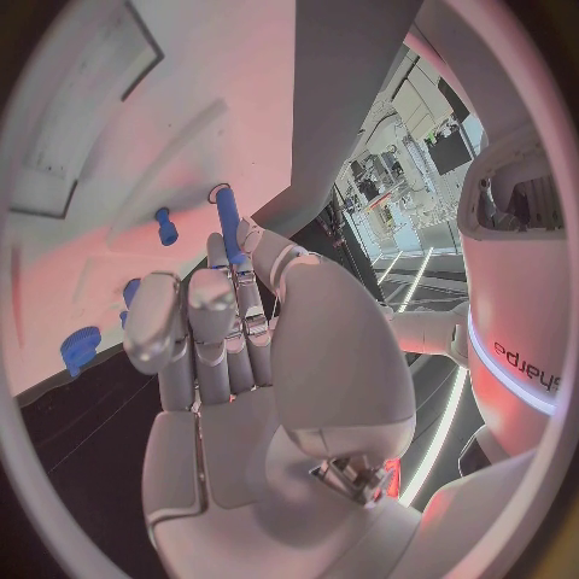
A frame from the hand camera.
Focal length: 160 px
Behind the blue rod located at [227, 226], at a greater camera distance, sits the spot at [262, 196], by 80mm.
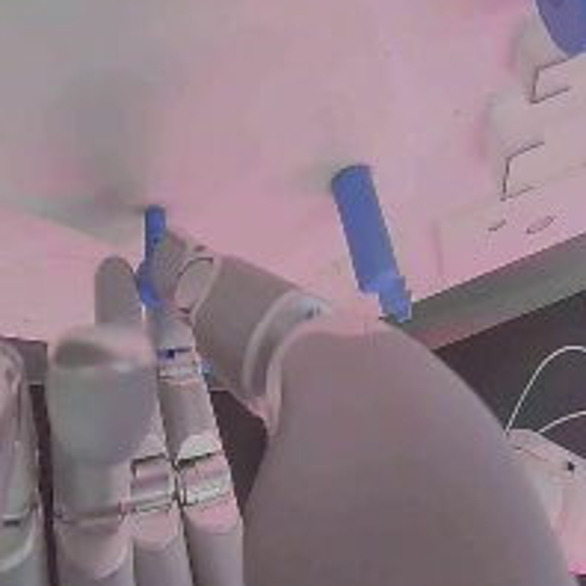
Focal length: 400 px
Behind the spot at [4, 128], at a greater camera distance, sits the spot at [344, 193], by 60mm.
